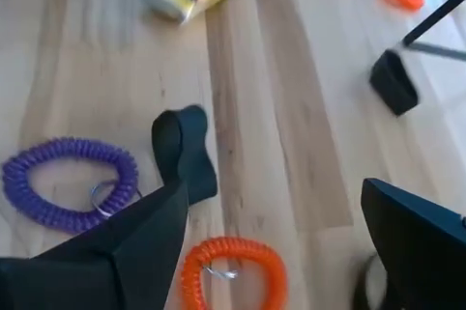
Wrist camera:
If someone slid the purple coil at (72, 221) farther out on the gripper's same side, would it move right or left as seen by the camera?

left

Would a small pan to the right move the purple coil at (72, 221) closer to the edge of the picture?

yes

